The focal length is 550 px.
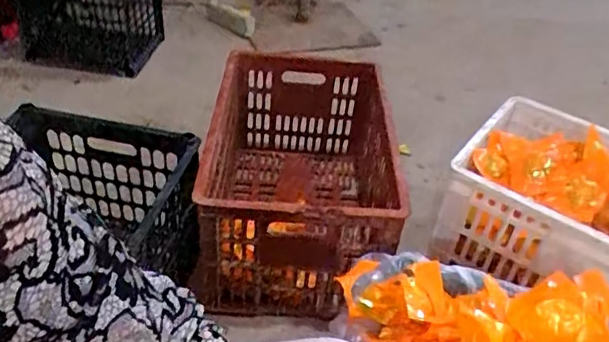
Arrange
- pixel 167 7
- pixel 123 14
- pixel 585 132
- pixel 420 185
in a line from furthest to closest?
pixel 167 7 > pixel 123 14 > pixel 420 185 > pixel 585 132

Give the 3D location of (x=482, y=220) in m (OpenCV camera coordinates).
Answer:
(0.274, 0.077, 0.844)

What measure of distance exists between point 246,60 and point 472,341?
28.89 inches

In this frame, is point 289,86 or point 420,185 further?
point 420,185

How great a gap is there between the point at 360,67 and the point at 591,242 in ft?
1.64

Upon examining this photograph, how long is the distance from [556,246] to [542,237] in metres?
0.02

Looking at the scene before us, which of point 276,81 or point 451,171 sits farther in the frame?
point 276,81

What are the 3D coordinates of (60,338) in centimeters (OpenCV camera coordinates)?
(-12.1, 8.3, 27.2)

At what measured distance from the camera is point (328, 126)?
1181 millimetres

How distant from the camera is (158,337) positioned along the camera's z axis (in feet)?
1.02

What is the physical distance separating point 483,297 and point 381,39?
120.5 cm

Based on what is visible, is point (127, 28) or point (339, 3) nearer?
point (127, 28)

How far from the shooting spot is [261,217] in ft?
2.48

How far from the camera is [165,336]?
320 mm

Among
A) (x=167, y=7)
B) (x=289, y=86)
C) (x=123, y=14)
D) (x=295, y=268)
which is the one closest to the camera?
(x=295, y=268)

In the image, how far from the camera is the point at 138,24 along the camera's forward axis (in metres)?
1.39

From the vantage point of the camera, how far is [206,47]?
1526 mm

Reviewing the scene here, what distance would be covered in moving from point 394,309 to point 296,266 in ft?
0.68

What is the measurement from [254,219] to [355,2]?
106.2 centimetres

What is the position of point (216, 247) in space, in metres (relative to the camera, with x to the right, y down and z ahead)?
(-0.130, 0.113, 0.810)

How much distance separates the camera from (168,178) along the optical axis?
2.934ft

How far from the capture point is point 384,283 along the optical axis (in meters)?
0.64

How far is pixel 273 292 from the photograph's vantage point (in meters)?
0.86
